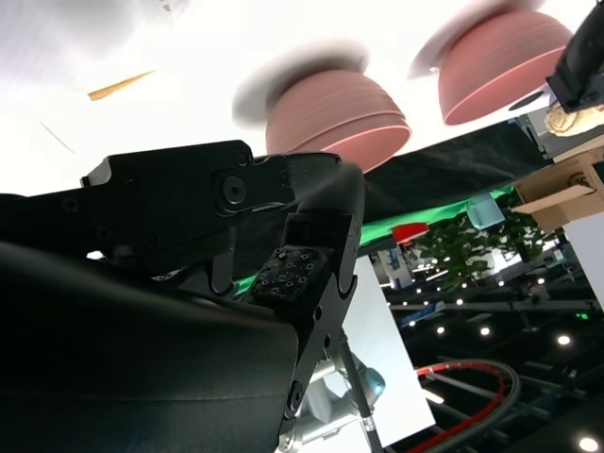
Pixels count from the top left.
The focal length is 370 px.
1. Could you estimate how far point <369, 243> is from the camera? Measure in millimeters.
around 1295 millimeters
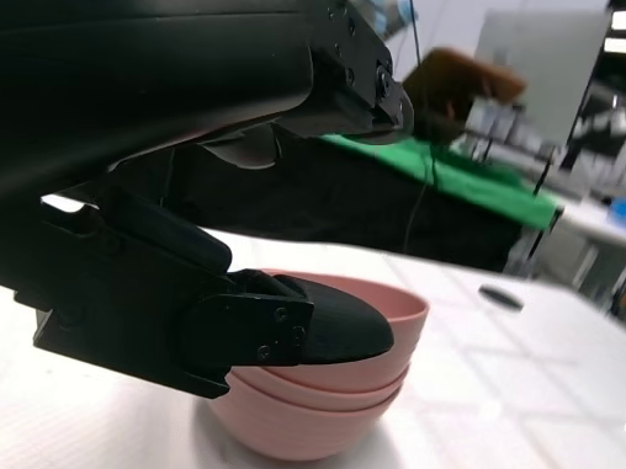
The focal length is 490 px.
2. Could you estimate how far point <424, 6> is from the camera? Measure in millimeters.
around 2106 millimeters
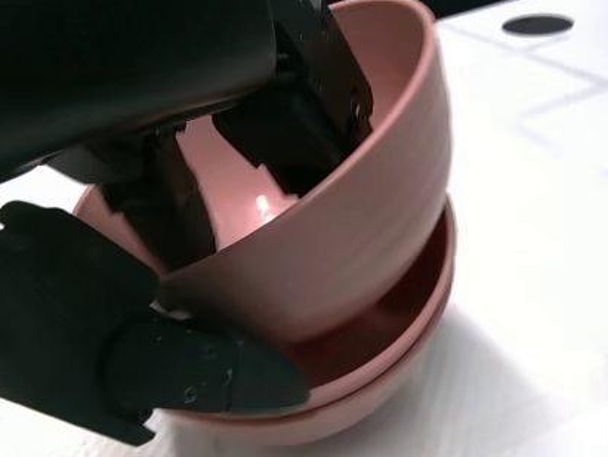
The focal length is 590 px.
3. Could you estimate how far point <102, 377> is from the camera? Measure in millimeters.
around 101 millimeters
